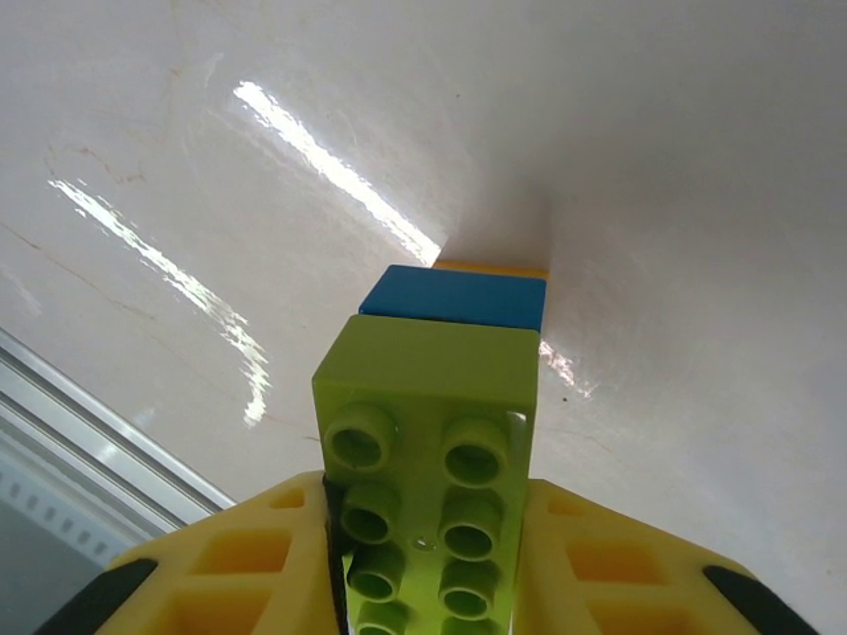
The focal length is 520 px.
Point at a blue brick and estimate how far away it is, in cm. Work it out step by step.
Position in the image: (457, 298)
Opposite edges: (373, 288), (543, 305)
Size in pixels = √((543 - 373)² + (305 - 288)²) = 171 px
Physical size ≈ 3.2 cm
Depth = focal length × physical size / size in pixels = 520 × 3.2 / 171 = 9.7 cm
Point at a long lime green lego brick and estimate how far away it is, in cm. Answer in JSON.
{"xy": [432, 437], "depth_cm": 7.5}
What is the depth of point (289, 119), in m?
0.138
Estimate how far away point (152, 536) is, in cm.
26.9
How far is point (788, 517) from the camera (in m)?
0.158
